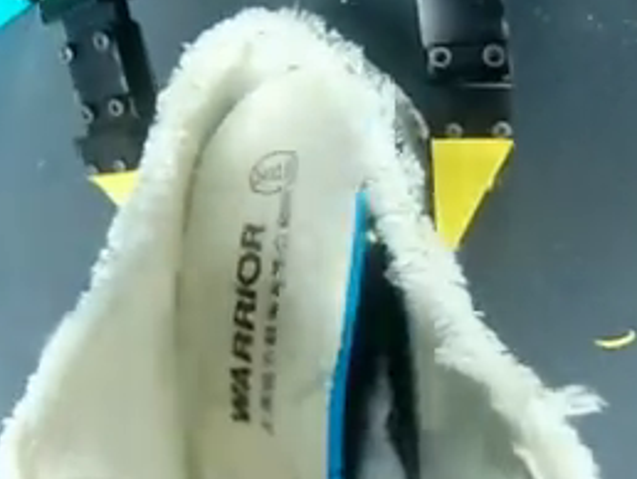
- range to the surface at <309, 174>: 12.5 centimeters.
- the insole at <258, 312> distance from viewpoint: 12.0 centimeters.
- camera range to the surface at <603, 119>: 13.4 centimeters.
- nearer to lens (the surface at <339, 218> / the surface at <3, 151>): The surface at <339, 218>.
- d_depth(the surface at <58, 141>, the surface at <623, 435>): 8.6 centimeters.
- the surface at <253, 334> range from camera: 11.8 centimeters.
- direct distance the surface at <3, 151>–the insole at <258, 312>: 19.1 centimeters.
